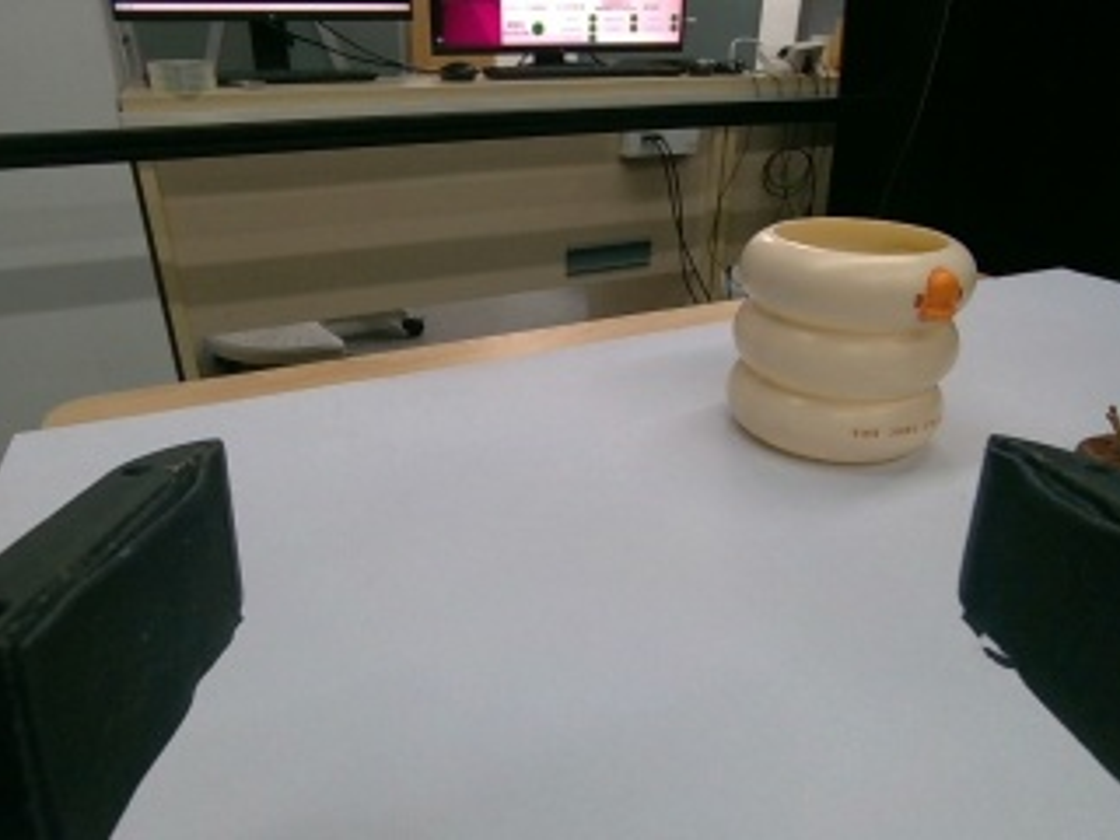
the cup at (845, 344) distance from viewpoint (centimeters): 33
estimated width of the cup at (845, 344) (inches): 4
